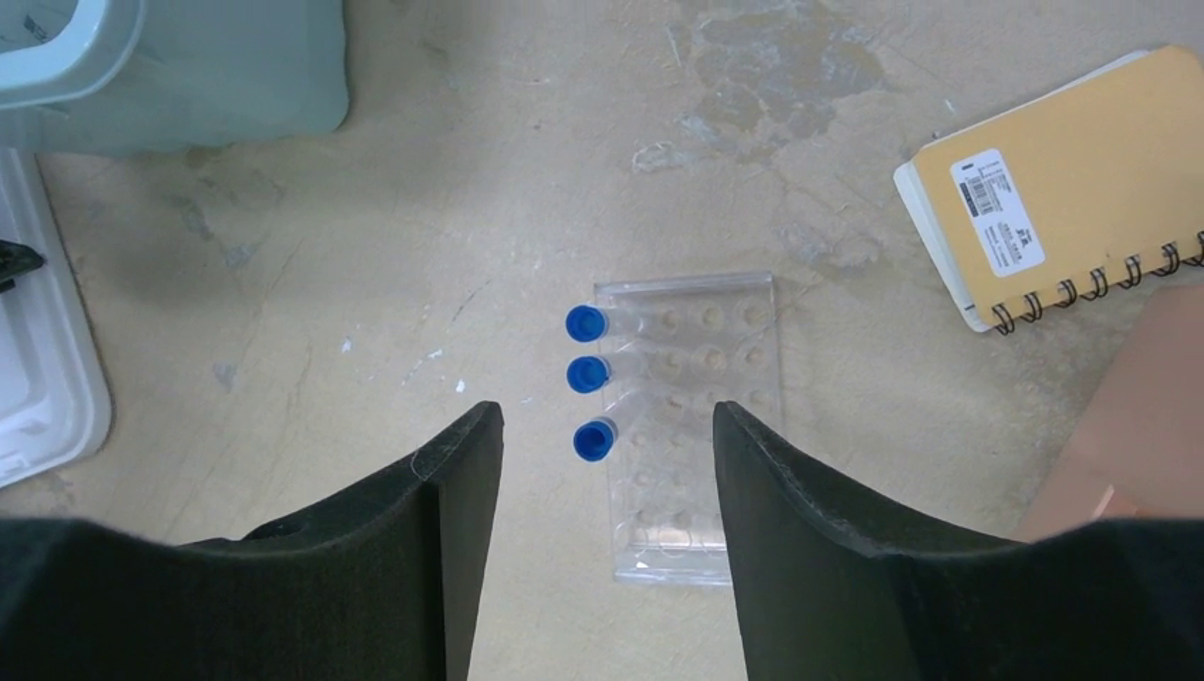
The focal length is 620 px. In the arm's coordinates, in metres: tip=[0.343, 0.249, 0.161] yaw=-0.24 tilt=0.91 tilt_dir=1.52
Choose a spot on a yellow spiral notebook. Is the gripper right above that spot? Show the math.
Yellow spiral notebook: pixel (1051, 197)
Spot straight below the gripper: (683, 379)
Gap right in the image ≈ 0.149 m
Gap up in the image ≈ 0.076 m
Image right, in the arm's axes = (cos(yaw), sin(yaw)) = (cos(-0.24), sin(-0.24)) = (0.971, -0.238)
Image up, in the arm's axes = (-sin(yaw), cos(yaw)) = (0.238, 0.971)
Move = gap right × image right + gap up × image up = 0.149 × (0.971, -0.238) + 0.076 × (0.238, 0.971) = (0.163, 0.038) m
New position = tip + move = (0.343, 0.249) + (0.163, 0.038) = (0.506, 0.287) m
Distance to move = √(0.163² + 0.038²) = 0.167 m
Lined up (within 0.02 m)? 0.167 ≥ 0.02, so no
